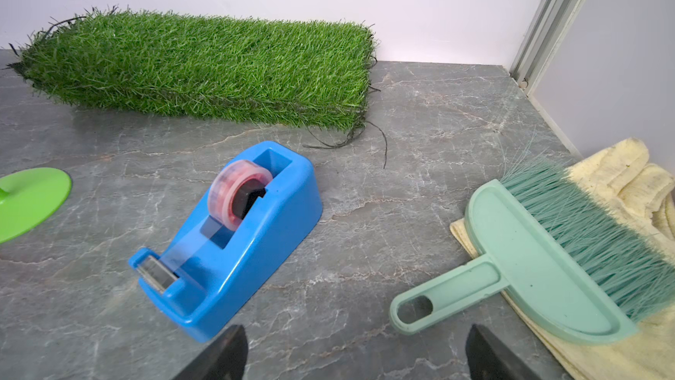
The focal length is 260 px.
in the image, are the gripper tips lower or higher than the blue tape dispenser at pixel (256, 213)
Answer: lower
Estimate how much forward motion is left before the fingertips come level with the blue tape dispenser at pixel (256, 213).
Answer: approx. 72 mm
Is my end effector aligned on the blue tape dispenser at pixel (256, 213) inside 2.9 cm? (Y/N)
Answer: N
